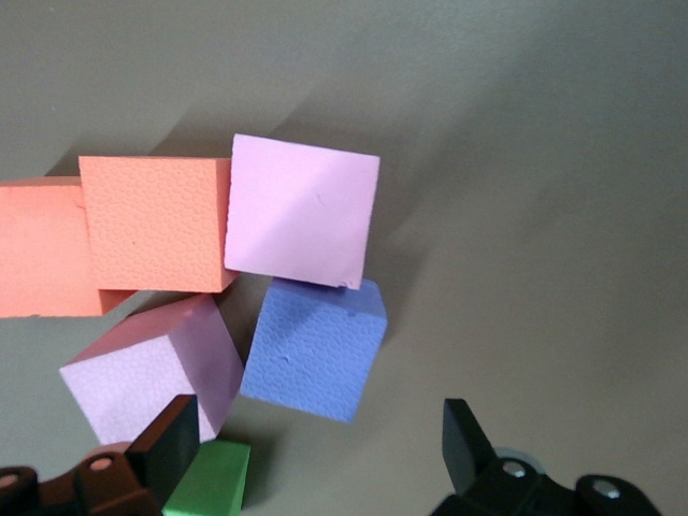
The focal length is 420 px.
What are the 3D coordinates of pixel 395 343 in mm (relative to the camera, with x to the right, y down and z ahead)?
(30, 52, 266)

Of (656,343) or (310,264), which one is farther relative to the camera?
(656,343)

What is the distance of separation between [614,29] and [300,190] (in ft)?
0.621

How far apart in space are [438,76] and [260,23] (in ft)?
0.323

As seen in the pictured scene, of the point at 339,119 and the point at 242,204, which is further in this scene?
the point at 339,119

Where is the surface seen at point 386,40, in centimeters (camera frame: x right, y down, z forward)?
(2.1, -11.8, 22.0)

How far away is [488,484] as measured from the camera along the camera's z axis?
99 millimetres

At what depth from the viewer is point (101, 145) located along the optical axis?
0.235 m

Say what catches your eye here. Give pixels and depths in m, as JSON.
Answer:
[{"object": "purple cube", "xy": [314, 349], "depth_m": 0.202}]

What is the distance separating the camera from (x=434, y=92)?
227mm

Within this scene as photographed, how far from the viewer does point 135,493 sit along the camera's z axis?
0.284ft

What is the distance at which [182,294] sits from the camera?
25.8 cm

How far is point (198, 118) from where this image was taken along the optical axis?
231 millimetres

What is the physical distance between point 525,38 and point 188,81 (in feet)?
0.598

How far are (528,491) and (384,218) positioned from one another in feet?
0.557

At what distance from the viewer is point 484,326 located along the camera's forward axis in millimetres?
263

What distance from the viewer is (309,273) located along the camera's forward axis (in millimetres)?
191

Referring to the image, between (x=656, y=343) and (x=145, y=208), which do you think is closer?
(x=145, y=208)
